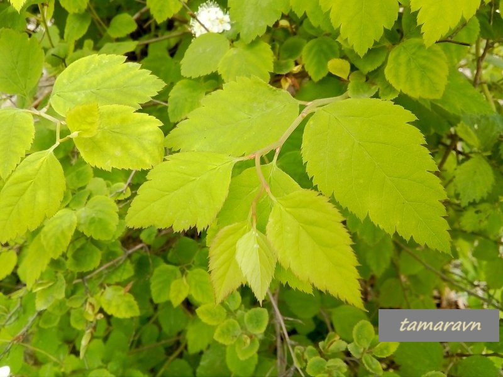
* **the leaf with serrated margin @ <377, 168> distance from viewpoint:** 14.5 cm
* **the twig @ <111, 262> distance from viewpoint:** 23.3 cm
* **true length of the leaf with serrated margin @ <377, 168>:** 5.5 cm
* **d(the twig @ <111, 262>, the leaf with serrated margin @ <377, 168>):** 13.9 cm
